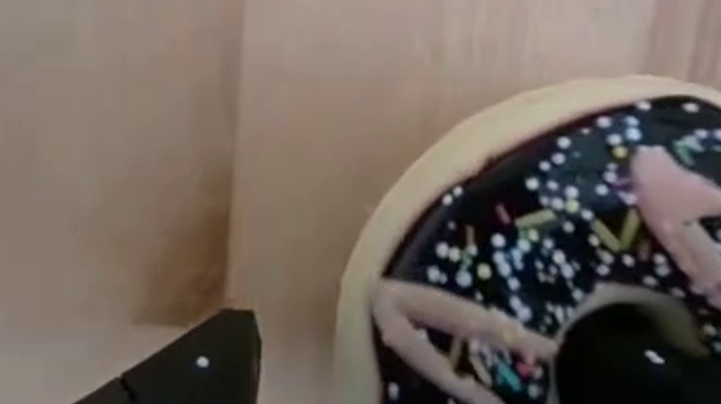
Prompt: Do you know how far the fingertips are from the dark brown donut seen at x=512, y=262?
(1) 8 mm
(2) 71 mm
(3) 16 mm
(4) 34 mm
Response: 4

